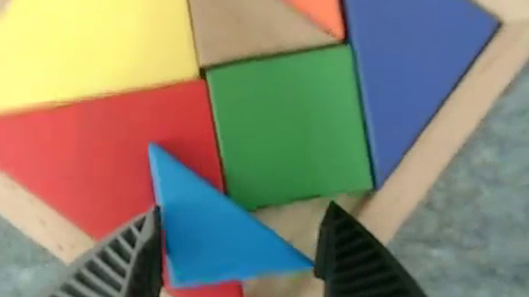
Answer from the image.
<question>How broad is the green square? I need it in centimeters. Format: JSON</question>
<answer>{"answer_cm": 3.4}</answer>
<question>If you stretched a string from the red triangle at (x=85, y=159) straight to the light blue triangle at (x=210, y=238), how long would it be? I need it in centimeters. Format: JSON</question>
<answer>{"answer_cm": 3.6}</answer>
